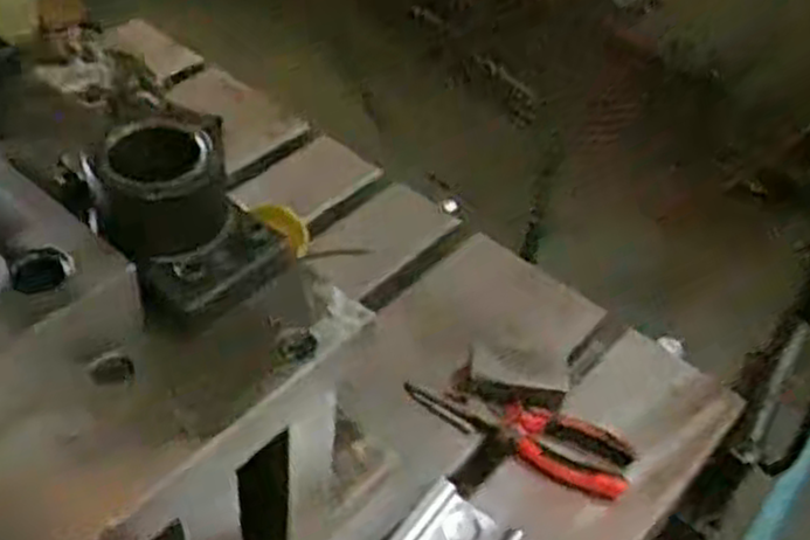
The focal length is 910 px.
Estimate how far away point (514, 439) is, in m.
0.760
